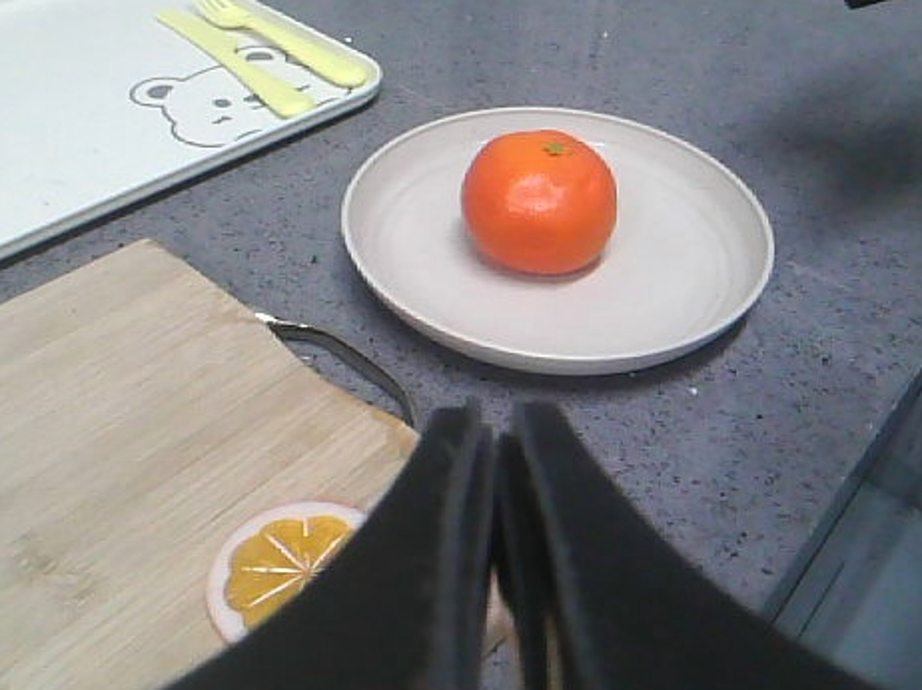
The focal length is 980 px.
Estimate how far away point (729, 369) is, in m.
0.418
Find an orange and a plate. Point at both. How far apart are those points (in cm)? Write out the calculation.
Orange: at (539, 190), depth: about 42.7 cm
Plate: at (681, 270), depth: about 46.7 cm
Difference across the image: about 7.8 cm
Depth difference = 46.7 - 42.7 = 4.0 cm
Straight-line distance = sqrt(difference across the image^2 + depth difference^2) = sqrt(7.8^2 + 4.0^2) = 8.8 cm
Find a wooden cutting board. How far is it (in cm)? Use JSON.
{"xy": [64, 453], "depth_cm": 34.1}
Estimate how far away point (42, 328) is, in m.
0.390
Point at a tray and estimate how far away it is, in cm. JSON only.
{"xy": [28, 106], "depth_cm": 55.0}
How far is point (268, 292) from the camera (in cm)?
44.1
